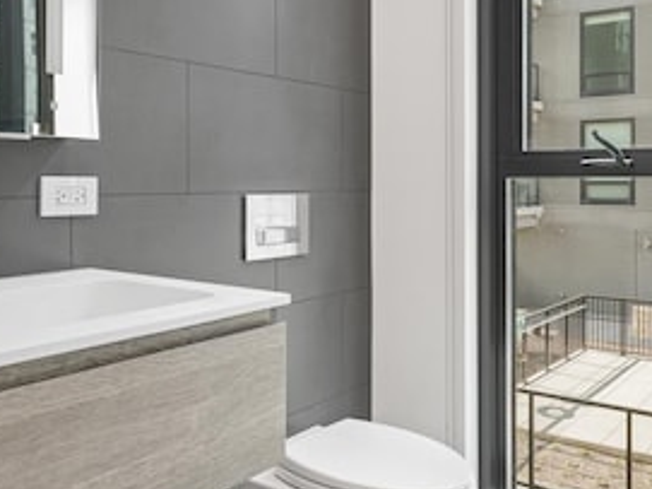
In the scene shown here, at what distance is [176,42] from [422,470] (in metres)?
1.10

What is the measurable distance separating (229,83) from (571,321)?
3.90 feet

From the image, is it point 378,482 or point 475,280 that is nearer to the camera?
point 378,482

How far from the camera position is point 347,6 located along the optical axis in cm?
216

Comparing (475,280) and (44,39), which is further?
(475,280)

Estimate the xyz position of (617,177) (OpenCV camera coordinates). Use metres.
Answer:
(0.80, -0.19, 2.01)

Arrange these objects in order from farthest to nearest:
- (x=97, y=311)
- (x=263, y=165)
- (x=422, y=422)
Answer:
(x=422, y=422), (x=263, y=165), (x=97, y=311)

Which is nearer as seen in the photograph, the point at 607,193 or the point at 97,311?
the point at 97,311

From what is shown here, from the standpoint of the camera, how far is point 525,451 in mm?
2288

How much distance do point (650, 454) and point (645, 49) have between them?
3.63 feet

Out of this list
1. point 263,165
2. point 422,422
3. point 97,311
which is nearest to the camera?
point 97,311

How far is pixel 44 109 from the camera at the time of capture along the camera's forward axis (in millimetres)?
1403

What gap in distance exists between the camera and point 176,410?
3.61ft

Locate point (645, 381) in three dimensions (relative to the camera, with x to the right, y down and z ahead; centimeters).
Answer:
(88, 37, 204)

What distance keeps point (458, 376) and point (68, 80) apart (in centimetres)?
133

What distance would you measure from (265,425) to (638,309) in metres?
1.22

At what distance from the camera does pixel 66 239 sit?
1481mm

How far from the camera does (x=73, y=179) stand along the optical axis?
147 cm

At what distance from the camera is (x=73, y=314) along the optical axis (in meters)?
1.38

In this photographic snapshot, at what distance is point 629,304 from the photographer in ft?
6.68

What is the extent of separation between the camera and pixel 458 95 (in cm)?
209

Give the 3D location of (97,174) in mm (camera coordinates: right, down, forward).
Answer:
(-464, -146, 1517)

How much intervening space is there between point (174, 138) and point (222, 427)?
0.73 metres
